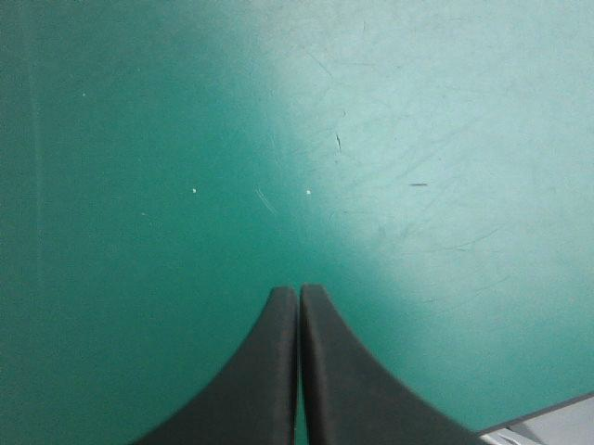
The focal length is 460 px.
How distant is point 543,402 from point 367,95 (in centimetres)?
18.3

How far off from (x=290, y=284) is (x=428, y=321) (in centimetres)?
7.5

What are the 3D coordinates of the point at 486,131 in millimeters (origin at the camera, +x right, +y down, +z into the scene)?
(105, -37, 250)

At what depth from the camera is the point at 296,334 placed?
0.324ft

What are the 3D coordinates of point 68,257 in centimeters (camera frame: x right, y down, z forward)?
(-13.1, 3.4, 27.0)

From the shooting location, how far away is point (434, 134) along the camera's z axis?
0.25m

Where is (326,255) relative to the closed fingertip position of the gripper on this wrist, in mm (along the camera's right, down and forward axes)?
(16, -1, 131)

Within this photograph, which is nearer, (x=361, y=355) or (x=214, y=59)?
(x=361, y=355)

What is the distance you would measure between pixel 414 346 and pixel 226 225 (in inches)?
4.72

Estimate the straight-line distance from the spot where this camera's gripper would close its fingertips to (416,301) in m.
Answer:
0.14

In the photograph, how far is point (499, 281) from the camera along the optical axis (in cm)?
24.0

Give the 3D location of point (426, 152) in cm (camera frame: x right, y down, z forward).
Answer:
(7.3, -2.6, 25.2)

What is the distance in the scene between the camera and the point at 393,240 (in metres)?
0.25

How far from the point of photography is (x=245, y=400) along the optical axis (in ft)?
0.23

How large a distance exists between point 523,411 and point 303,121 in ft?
0.62

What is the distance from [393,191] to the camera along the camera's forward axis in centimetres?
25.1

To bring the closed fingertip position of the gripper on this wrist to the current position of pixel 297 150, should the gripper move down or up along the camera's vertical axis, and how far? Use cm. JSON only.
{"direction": "up", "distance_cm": 6.0}

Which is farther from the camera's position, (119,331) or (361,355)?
(119,331)

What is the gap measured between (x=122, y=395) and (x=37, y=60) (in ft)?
0.68

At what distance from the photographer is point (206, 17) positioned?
279 millimetres

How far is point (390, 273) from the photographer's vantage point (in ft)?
0.81

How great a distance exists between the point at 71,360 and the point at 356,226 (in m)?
0.18

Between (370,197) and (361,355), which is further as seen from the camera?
(370,197)

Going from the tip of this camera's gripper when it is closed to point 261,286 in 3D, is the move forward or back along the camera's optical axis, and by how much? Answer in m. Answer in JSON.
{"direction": "forward", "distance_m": 0.134}

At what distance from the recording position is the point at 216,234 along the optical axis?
10.25 inches
